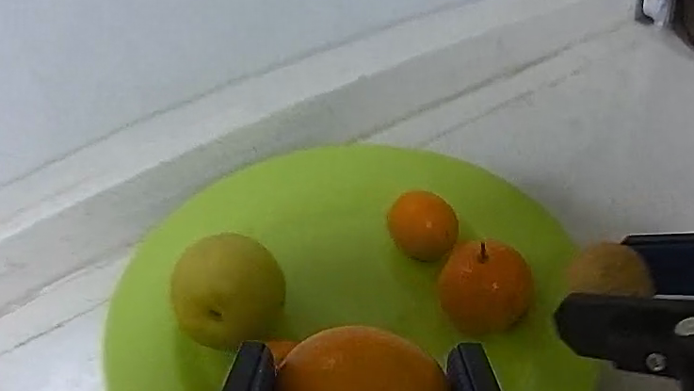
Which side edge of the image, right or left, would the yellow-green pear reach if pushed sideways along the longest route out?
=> right
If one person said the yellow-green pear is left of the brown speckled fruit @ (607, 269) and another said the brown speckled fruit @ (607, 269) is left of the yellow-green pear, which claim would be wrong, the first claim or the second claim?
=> the second claim
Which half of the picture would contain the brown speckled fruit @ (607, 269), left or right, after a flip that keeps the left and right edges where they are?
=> right
